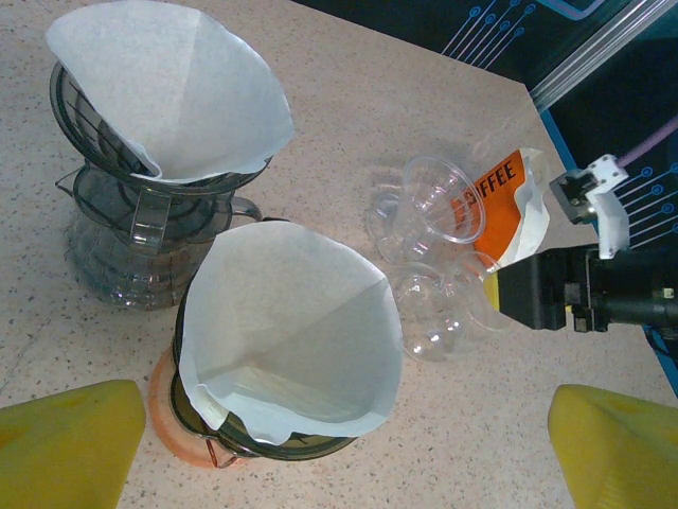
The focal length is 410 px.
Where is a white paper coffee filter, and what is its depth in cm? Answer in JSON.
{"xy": [292, 344], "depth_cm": 23.6}
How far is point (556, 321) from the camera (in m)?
0.318
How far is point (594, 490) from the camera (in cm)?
7.8
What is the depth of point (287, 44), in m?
0.543
